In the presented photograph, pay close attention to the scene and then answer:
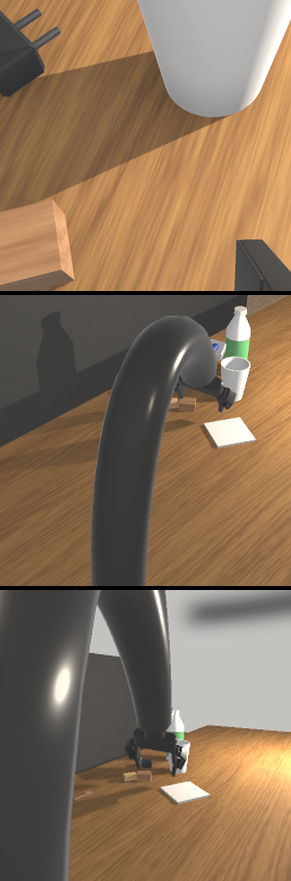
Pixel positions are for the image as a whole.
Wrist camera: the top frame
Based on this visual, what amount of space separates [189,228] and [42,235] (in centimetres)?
6.1

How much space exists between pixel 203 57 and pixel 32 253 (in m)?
0.10

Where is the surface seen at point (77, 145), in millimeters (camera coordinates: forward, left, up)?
(212, 33, 0)

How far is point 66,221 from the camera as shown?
19.5cm

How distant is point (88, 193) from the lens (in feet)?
0.66

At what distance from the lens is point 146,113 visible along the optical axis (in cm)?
21.7

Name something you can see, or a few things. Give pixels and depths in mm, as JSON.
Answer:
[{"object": "block", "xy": [17, 250], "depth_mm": 170}, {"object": "plug", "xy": [5, 50], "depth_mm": 217}, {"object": "cup", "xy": [215, 49], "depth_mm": 159}]

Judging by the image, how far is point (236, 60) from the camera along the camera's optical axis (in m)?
0.17

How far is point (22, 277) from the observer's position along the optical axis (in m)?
0.17

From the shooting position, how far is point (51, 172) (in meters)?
0.21

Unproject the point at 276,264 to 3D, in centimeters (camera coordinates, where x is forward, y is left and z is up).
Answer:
(12.4, -3.7, -3.3)

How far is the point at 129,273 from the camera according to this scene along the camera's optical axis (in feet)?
0.59
